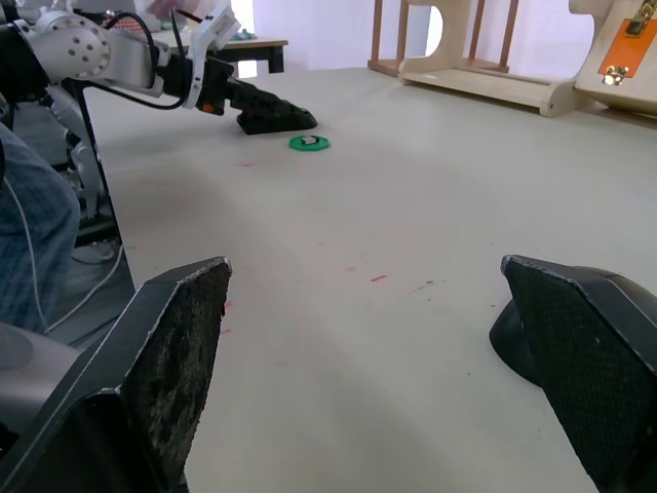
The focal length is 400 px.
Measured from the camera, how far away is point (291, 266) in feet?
0.84

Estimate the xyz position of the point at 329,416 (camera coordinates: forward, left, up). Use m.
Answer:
(0.162, 0.001, -0.071)

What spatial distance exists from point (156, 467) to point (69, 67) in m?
0.44

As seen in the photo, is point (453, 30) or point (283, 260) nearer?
point (283, 260)

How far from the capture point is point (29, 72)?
0.37m

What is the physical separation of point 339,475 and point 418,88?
760 mm

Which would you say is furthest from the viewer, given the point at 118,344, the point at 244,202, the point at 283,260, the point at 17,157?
the point at 17,157

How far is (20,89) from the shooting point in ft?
1.22

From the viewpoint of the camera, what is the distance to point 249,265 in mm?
259

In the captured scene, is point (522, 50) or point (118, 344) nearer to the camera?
point (118, 344)

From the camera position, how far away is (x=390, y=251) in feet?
0.90

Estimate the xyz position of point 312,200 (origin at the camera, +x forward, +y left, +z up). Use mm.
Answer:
(341, 15, 32)

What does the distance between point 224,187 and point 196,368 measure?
306 mm

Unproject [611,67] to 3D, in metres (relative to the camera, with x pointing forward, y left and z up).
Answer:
(0.590, -0.409, 0.248)

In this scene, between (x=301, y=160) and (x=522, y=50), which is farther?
(x=522, y=50)

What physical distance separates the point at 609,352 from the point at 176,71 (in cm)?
47.8

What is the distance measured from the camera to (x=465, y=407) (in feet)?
0.55

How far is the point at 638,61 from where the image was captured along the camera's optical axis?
0.57 m

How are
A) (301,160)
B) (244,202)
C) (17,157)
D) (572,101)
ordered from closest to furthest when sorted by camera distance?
(244,202) < (301,160) < (572,101) < (17,157)

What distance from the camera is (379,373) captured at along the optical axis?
182 millimetres

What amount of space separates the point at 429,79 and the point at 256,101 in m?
0.43

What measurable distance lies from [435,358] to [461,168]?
0.26 meters

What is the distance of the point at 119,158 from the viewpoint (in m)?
0.42
